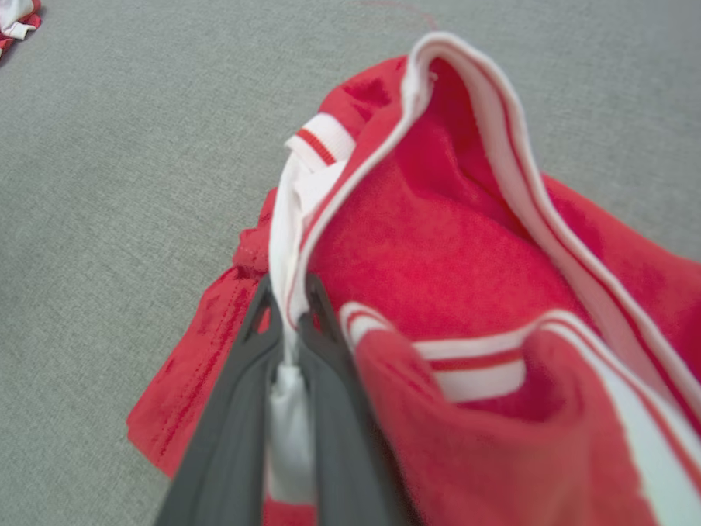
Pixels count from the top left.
Range to the grey fabric-covered tabletop at (32, 221), in inches? Answer in JSON.
Answer: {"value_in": 8.0}
The spot at pixel (624, 10) vs the spot at pixel (673, 160): is the first one nearer the camera? Answer in JSON.
Answer: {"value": false}
Given 4 in, is the spot at pixel (461, 209) nearer the camera than that? Answer in JSON.
Answer: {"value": false}
What is the distance between the camera and the spot at pixel (85, 34), in inches? Answer in JSON.
Answer: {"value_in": 11.3}
The spot at pixel (41, 37) or the spot at pixel (67, 457), farther from camera? Answer in JSON.
Answer: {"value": "spot at pixel (41, 37)"}
Taking 18 in as the threshold, is the spot at pixel (91, 104) beyond it from the camera? Answer in JSON.
Answer: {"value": false}
